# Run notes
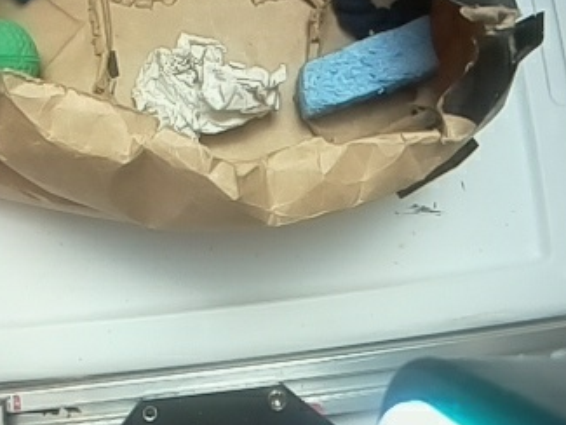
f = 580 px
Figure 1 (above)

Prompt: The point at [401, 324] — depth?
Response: It's roughly 31.5 cm from the lens.

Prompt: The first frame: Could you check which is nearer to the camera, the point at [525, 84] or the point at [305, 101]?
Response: It looks like the point at [305, 101] is nearer.

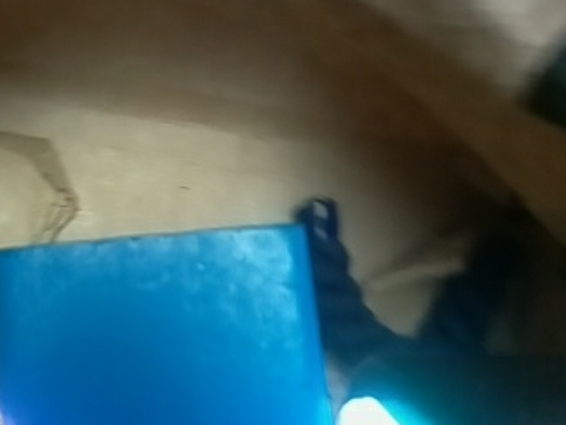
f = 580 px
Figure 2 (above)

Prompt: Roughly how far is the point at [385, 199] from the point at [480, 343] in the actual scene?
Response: 5.2 cm or so.

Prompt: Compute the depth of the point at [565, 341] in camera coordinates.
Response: Approximately 18.9 cm.

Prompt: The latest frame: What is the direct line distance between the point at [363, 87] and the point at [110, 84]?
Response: I'd say 7.6 cm.

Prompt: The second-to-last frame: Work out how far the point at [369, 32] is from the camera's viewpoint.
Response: Somewhere near 30.9 cm.

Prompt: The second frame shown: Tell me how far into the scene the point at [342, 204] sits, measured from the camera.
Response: I'd estimate 19.0 cm.

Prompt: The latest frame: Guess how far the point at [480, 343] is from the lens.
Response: The point at [480, 343] sits about 18.7 cm away.

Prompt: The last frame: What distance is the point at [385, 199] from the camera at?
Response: Approximately 19.4 cm.

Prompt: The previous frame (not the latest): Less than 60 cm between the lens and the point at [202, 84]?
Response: yep

